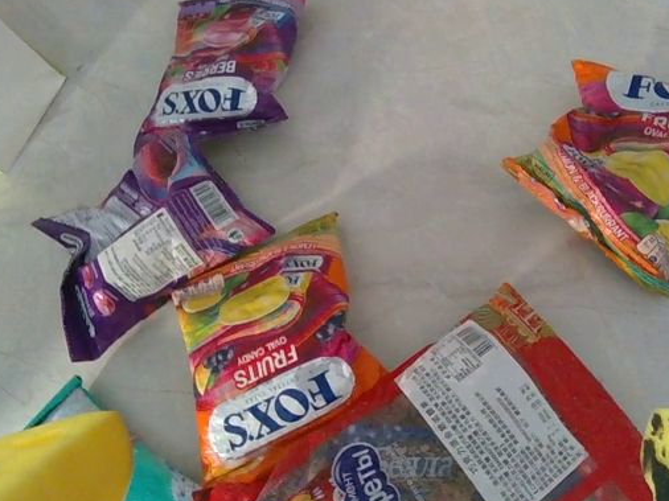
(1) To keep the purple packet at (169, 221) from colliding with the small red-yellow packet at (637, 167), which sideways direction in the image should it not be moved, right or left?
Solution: right
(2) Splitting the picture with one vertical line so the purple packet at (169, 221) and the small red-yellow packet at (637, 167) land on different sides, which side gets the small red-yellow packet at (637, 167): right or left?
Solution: right
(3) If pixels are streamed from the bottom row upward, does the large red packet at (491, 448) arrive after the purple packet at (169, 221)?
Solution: no
